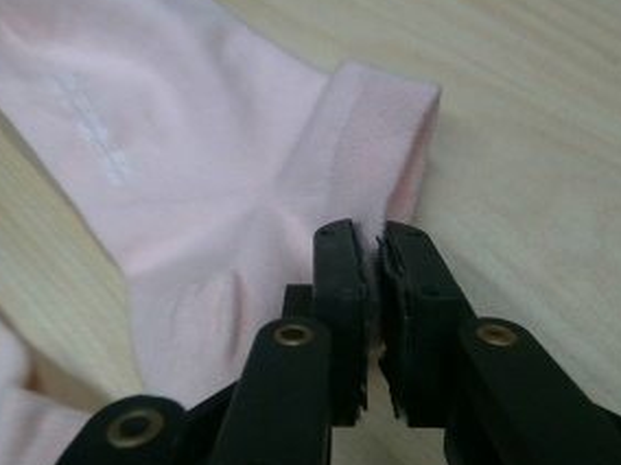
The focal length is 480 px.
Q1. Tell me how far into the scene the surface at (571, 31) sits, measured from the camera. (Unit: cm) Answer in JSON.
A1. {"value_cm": 14.0}

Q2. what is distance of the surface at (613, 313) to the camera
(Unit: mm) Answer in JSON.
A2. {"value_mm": 112}

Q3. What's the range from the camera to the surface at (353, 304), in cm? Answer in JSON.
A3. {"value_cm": 7.6}

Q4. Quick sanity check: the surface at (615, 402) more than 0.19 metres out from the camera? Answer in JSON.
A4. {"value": false}

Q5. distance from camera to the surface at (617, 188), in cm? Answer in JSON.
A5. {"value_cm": 12.2}

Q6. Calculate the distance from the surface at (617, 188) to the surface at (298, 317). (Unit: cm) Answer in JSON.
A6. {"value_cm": 9.8}

